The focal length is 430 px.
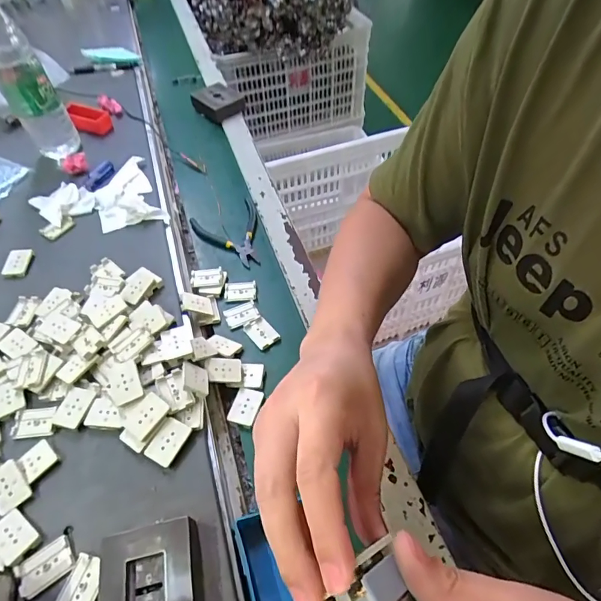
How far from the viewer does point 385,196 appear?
0.402 metres

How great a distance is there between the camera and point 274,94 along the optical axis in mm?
1439

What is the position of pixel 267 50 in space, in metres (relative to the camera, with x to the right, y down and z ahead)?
(-0.106, -0.795, 1.368)

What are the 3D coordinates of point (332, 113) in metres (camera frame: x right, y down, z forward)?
(0.116, -0.674, 1.553)

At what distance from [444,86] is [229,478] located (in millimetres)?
373

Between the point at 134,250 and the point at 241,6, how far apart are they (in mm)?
1238

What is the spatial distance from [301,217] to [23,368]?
716mm

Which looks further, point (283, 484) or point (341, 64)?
point (341, 64)

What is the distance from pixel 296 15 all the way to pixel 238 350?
1311mm

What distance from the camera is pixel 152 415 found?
1.249 feet

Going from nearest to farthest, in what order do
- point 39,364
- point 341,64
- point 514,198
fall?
point 514,198 < point 39,364 < point 341,64

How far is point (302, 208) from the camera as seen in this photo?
101.1 cm

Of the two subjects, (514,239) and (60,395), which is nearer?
(514,239)

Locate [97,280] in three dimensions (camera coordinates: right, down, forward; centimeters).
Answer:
(-23.1, -2.2, 48.8)

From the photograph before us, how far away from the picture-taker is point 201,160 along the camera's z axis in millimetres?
674

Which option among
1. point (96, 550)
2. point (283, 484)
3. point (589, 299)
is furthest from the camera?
point (96, 550)

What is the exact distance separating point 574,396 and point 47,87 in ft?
2.259

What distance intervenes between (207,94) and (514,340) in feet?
2.195

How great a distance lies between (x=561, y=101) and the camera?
251 mm

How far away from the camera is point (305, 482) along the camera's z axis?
0.182 metres

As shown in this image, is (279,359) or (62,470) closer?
(62,470)

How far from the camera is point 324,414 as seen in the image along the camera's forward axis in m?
0.201

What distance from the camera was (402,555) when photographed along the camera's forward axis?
0.603 feet
